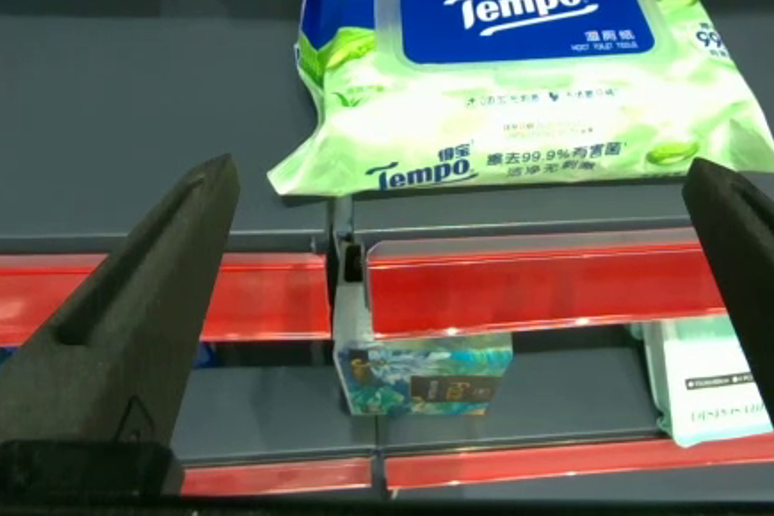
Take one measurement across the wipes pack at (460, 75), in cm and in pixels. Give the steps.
True size ≈ 16.7 cm
Edge pixels: (306, 83), (732, 62)
Apparent size = √((732 - 306)² + (83 - 62)²) = 427 px
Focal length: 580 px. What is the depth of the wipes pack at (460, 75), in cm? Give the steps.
Distance from the camera = focal length · true size / apparent size = 580 · 16.7 / 427 = 22.7 cm
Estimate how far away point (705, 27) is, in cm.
23.0
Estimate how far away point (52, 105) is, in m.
0.267
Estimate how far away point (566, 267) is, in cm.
23.4
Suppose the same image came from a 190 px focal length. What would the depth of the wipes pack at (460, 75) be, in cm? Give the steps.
Distance from the camera = focal length · true size / apparent size = 190 · 16.7 / 427 = 7.4 cm
